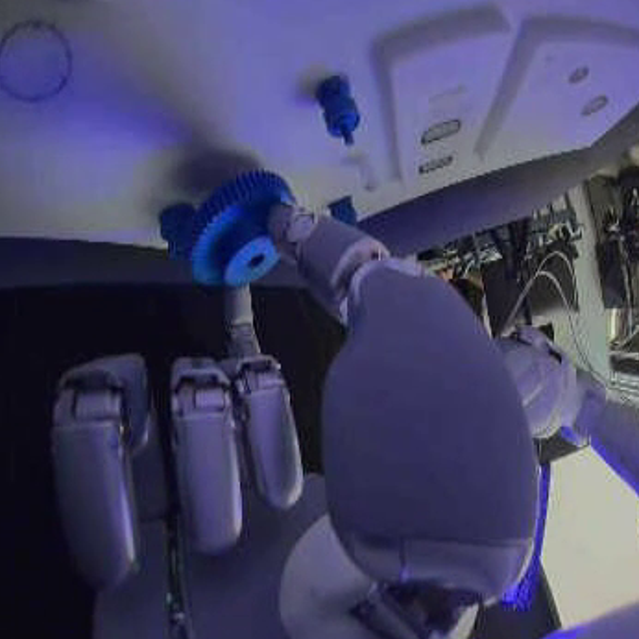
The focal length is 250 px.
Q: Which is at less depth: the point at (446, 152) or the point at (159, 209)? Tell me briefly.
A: It's the point at (159, 209).
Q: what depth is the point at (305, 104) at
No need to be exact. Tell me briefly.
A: 9 centimeters from the camera.
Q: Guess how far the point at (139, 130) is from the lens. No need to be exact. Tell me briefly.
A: It's 7 centimeters away.
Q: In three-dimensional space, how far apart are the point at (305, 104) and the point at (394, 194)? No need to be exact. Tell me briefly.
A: They're about 14 centimeters apart.
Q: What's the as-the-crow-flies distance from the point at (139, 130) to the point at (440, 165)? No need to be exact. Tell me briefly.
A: Estimated: 18 centimeters.
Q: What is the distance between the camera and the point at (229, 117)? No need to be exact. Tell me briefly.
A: Maybe 8 centimeters.
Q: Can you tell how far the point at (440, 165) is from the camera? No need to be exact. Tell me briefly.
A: 15 centimeters or so.
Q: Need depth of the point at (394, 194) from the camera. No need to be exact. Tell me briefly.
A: I'd say 20 centimeters.
